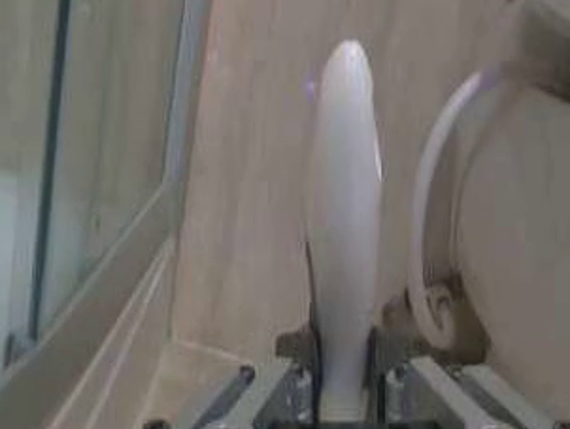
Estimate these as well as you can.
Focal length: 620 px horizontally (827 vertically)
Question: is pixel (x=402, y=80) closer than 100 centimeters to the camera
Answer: yep

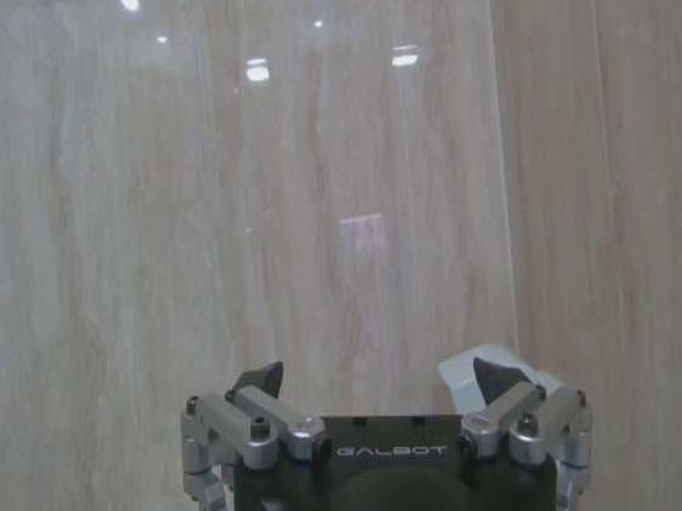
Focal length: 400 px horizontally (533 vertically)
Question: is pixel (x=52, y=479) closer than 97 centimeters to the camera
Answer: yep

